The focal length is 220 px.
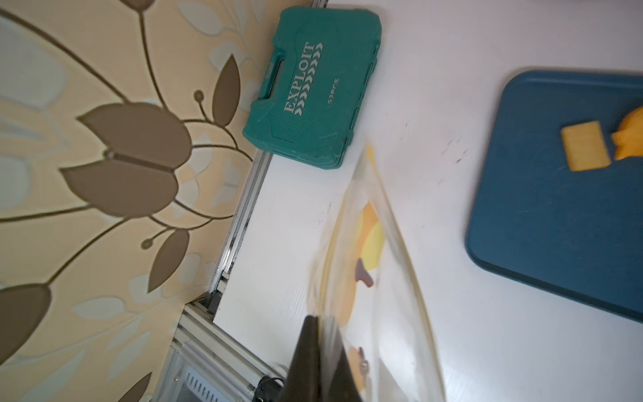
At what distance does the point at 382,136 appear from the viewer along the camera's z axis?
37.5 centimetres

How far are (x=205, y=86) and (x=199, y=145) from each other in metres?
0.084

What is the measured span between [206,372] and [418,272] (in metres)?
0.440

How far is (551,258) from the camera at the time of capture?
0.943 ft

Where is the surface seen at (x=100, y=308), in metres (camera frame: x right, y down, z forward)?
(-0.316, 0.145, 0.322)

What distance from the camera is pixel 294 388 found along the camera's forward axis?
0.200ft

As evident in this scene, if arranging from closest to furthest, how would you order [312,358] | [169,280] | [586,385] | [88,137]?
1. [312,358]
2. [88,137]
3. [586,385]
4. [169,280]

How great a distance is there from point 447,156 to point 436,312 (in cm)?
21.8

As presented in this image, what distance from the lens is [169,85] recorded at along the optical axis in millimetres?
292

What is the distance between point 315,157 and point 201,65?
0.201 metres

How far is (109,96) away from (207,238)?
0.896 feet

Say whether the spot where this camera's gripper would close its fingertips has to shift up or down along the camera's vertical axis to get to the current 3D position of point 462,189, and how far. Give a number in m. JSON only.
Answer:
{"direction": "up", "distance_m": 0.066}

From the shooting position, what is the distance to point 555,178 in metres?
0.293

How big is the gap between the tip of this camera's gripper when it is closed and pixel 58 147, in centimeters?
31.4

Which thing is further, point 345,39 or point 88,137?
point 345,39

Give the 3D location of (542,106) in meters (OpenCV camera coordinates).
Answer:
(0.303, -0.120, 0.305)

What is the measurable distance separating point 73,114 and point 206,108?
0.498ft

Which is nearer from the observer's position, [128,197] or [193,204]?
[128,197]

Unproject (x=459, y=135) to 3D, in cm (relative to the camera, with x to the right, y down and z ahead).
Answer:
(21.0, -9.1, 33.7)

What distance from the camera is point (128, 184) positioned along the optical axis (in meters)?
0.294

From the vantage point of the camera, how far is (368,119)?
38.6 cm

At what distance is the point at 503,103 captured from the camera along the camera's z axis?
0.320m

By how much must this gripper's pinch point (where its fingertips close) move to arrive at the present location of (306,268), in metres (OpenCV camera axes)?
(-0.024, 0.064, 0.303)

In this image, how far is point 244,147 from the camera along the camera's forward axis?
1.471 feet

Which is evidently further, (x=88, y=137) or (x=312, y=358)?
(x=88, y=137)

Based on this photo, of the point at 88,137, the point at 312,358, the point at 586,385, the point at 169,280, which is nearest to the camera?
the point at 312,358

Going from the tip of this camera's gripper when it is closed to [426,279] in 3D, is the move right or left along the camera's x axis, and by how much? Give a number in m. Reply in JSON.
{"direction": "right", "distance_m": 0.157}
